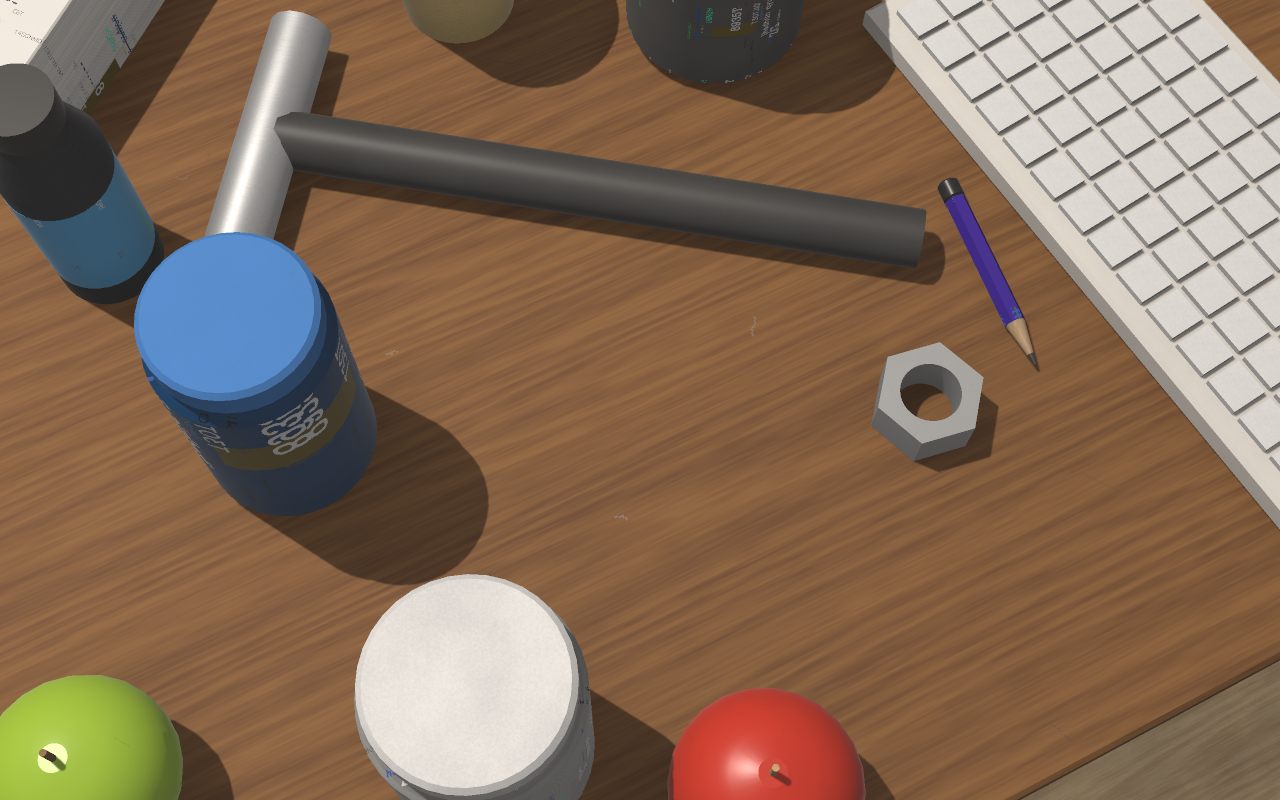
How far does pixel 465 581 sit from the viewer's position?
51.8 centimetres

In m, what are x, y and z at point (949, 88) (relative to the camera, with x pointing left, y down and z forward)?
(-0.133, -0.134, 0.706)

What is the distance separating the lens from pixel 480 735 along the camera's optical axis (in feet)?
1.639

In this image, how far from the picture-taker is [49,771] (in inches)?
21.50

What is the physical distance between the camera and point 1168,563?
64.2 cm

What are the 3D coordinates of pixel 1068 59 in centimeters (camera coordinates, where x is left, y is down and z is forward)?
(-18.5, -14.7, 70.9)

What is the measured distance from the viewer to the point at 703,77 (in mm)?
713

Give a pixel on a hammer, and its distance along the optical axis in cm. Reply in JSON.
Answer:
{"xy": [517, 172], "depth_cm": 67.7}

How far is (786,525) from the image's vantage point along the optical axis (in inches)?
25.46

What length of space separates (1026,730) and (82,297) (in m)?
0.416

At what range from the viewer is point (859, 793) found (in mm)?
562

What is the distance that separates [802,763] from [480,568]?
0.157 metres

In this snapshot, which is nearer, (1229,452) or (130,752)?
(130,752)

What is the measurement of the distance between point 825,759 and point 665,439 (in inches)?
6.25

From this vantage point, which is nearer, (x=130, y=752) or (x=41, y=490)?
(x=130, y=752)

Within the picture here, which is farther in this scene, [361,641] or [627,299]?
[627,299]

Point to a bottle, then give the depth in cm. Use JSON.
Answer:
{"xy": [72, 191], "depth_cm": 60.2}

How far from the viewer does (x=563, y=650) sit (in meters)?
0.510

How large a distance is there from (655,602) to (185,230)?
25.6cm
